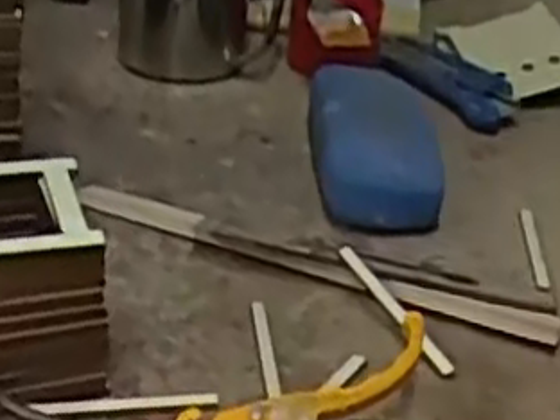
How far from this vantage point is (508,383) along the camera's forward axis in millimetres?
502

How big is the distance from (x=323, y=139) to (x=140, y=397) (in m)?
0.23

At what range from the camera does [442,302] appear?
20.92 inches

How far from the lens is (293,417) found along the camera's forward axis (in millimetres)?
424

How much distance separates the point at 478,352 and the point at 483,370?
1.3 cm

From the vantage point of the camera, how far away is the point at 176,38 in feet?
2.53

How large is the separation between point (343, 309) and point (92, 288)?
0.14 metres

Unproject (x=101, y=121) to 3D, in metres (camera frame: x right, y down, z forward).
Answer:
(-0.112, -0.056, 0.701)

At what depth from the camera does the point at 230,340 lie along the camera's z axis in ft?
1.68

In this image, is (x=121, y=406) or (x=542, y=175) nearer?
(x=121, y=406)

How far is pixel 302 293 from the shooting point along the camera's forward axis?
0.55 m

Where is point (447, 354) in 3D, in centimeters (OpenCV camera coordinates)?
(7.4, 6.4, 50.6)

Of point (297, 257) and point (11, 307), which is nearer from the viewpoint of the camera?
point (11, 307)

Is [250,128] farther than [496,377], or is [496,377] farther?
[250,128]

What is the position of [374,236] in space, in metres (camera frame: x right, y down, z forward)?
(0.049, 0.014, 0.598)

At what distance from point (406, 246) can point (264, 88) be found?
0.701ft

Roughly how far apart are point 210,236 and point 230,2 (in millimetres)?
270

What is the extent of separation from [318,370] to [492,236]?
0.522 ft

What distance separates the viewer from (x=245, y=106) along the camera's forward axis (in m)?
0.74

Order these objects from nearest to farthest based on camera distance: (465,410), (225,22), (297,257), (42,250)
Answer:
(42,250) → (465,410) → (297,257) → (225,22)

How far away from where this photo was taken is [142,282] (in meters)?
0.55

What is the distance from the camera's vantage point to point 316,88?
0.72 meters

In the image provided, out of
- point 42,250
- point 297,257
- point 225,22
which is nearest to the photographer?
point 42,250
